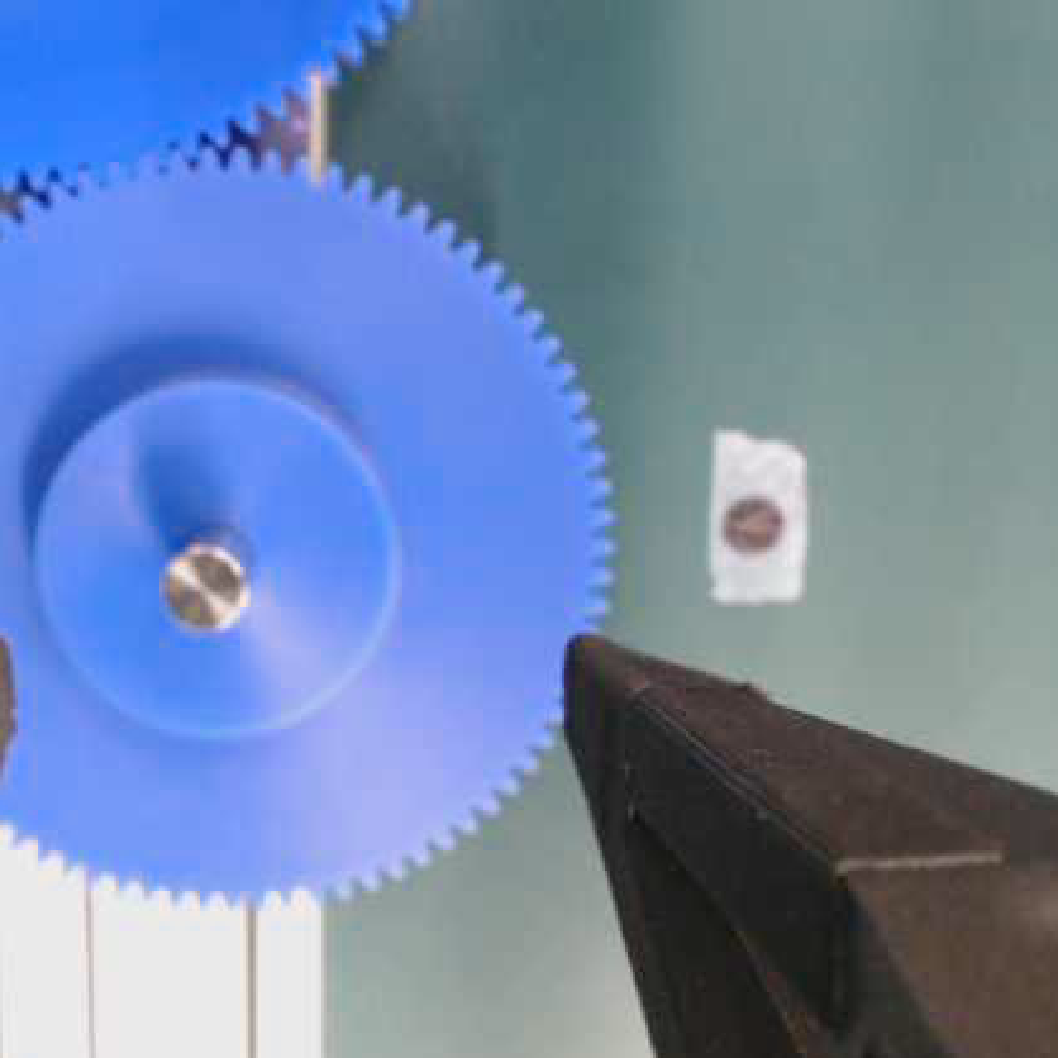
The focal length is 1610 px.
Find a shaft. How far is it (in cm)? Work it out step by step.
Position in the image: (203, 583)
Opposite edges: (206, 542), (206, 631)
Size in pixels = 631 − 542 = 89 px
Real size ≈ 1.3 cm
Distance = focal length × real size / size in pixels = 1610 × 1.3 / 89 = 23.5 cm
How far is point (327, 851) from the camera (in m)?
0.27
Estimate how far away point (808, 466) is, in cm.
31.2
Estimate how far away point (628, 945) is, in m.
0.14
